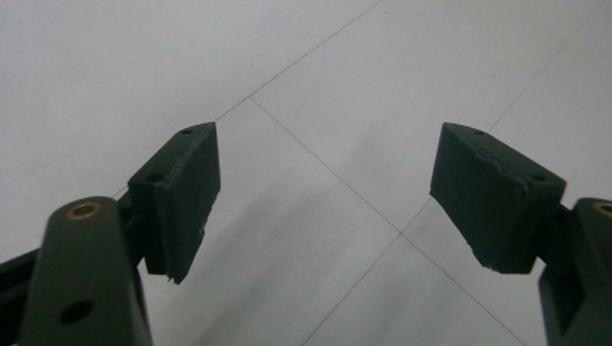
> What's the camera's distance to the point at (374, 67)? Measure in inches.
6.4 in.
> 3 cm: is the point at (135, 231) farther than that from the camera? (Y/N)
Y.
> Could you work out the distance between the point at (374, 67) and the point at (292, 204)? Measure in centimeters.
8.4 cm.
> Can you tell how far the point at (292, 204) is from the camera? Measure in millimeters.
130 mm.
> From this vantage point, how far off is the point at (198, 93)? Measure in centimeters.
15.2 cm.
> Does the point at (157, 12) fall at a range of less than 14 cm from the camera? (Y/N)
N.
